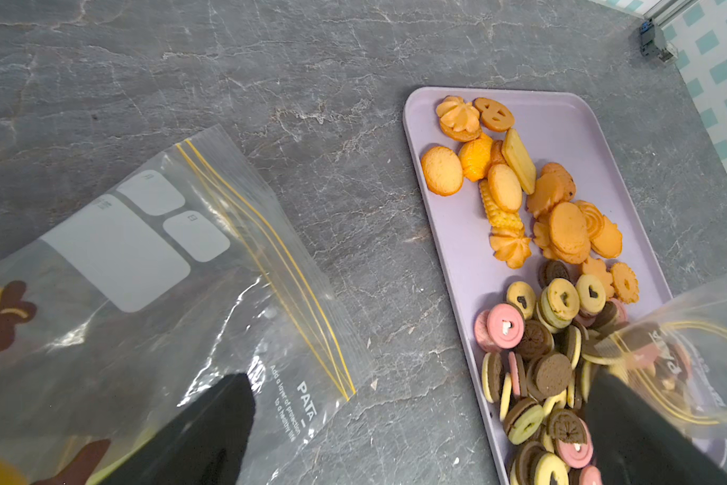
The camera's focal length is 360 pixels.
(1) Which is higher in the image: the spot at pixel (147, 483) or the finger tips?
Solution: The finger tips.
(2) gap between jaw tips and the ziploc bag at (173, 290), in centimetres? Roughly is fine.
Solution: 12 centimetres.
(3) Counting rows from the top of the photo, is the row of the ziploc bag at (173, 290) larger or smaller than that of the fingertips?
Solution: Smaller.
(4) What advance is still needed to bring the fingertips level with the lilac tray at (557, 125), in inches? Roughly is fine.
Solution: 14 inches.
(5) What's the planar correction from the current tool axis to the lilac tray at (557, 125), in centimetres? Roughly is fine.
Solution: Right: 17 centimetres; down: 3 centimetres.
